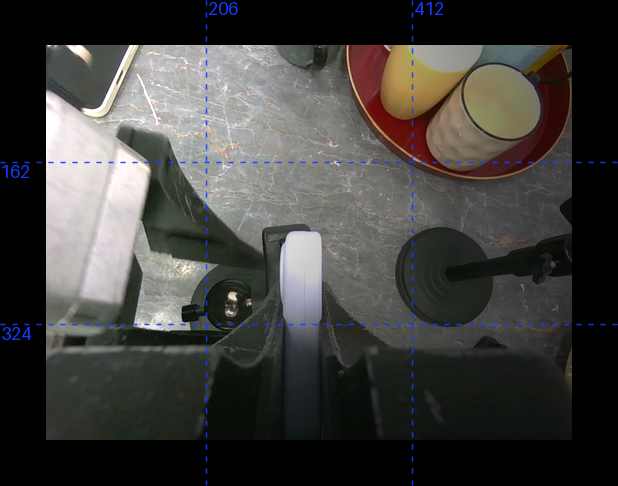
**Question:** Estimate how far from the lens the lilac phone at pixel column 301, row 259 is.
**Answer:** 115mm.

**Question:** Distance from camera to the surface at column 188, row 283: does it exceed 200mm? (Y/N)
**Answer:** Y.

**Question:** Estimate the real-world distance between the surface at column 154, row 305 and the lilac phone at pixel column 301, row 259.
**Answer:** 267mm.

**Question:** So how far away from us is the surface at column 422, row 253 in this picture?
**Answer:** 355mm.

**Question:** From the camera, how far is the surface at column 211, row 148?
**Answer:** 366mm.

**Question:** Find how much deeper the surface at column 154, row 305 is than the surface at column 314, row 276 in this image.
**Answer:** 212mm.

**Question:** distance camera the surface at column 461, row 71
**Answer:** 303mm.

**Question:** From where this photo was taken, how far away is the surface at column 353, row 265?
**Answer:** 360mm.

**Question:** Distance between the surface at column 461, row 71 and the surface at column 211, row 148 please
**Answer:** 270mm.

